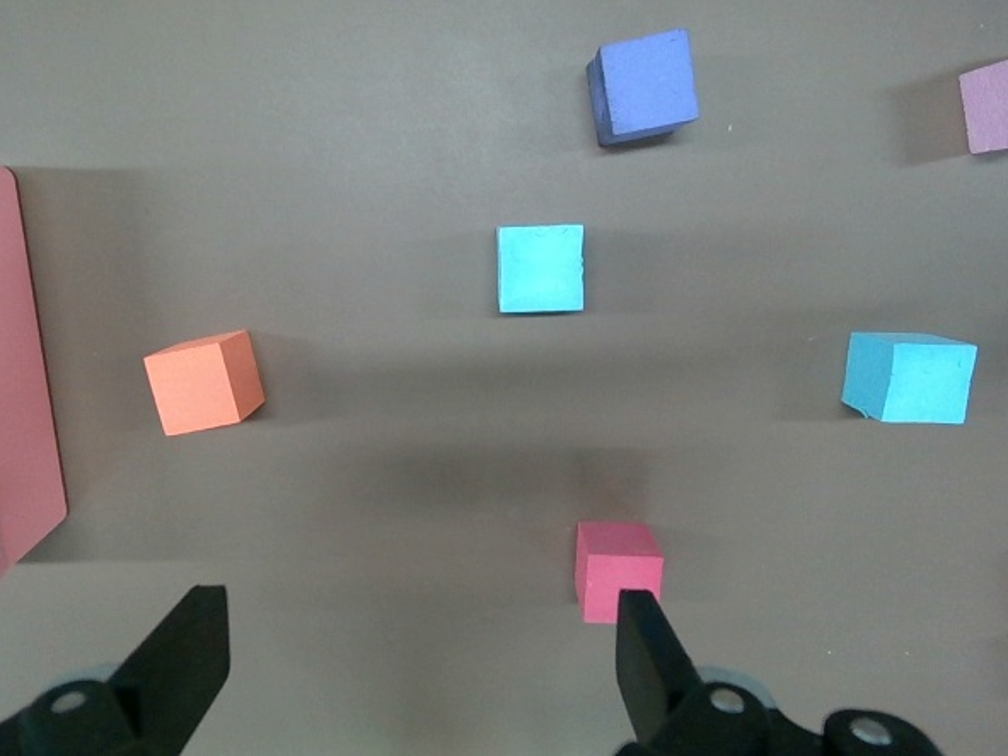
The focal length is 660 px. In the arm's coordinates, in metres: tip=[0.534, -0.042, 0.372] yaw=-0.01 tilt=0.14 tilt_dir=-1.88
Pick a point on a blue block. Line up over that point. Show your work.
Blue block: at (903, 376)
Spot straight below the gripper: (474, 326)
Error right in the image ≈ 0.310 m
Error up in the image ≈ -0.030 m
Image right, in the arm's axes = (cos(yaw), sin(yaw)) = (cos(-0.01), sin(-0.01)) = (1.000, -0.010)
Image up, in the arm's axes = (-sin(yaw), cos(yaw)) = (0.010, 1.000)
Move = error right · image right + error up · image up = 0.310 · (1.000, -0.010) + (-0.030) · (0.010, 1.000) = (0.310, -0.033) m
Target = tip + move = (0.534, -0.042) + (0.310, -0.033) = (0.844, -0.075) m
Distance to move = √(0.310² + (-0.033)²) = 0.312 m
Lined up to begin with (within 0.02 m)? 0.312 ≥ 0.02, so no
